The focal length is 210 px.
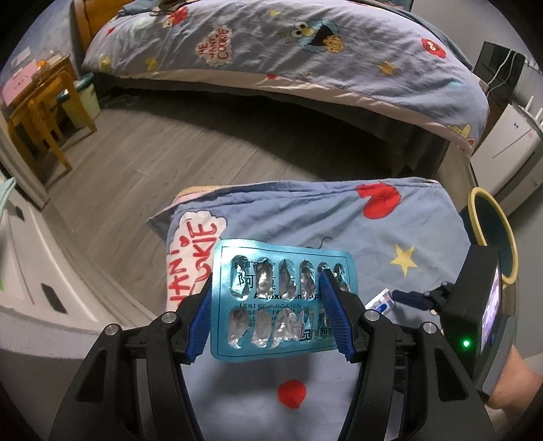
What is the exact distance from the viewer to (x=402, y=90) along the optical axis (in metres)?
0.347

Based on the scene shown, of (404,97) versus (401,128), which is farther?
(401,128)

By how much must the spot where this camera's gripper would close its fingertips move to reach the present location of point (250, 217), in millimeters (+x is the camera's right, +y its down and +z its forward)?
(-25, -43, 120)

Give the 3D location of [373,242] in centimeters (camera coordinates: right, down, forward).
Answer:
(14.2, 2.6, 26.6)

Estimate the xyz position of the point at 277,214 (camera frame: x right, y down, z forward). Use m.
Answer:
(0.007, -0.013, 0.262)

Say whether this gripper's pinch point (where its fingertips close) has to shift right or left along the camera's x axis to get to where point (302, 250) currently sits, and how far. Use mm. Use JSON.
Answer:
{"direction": "right", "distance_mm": 19}

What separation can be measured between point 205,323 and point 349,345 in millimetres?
63

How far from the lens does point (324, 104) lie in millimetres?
533

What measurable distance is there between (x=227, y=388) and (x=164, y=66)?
0.991 metres

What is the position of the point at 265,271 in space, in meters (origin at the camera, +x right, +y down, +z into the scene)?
(-0.003, 0.025, 0.111)

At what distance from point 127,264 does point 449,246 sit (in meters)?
0.724

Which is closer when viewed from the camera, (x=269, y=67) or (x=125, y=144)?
(x=269, y=67)

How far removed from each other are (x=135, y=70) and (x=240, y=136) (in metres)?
0.688

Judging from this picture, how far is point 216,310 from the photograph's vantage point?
95 mm

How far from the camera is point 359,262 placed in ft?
0.829

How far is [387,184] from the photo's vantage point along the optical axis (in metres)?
0.303

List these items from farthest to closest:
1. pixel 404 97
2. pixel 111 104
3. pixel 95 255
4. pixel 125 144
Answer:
pixel 111 104 > pixel 125 144 > pixel 95 255 > pixel 404 97

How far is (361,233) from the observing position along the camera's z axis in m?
0.270

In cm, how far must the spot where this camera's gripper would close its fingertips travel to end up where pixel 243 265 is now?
3.0

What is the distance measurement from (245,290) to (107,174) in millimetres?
792

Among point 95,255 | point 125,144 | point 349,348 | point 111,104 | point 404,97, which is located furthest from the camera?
point 111,104

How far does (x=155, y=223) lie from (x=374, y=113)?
22.81 inches

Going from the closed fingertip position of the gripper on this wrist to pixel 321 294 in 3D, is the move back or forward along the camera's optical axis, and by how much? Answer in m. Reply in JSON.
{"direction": "back", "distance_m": 0.018}

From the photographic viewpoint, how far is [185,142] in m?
0.666

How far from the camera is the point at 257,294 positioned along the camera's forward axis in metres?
0.104

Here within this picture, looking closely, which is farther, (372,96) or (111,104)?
(111,104)

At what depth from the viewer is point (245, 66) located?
0.501m
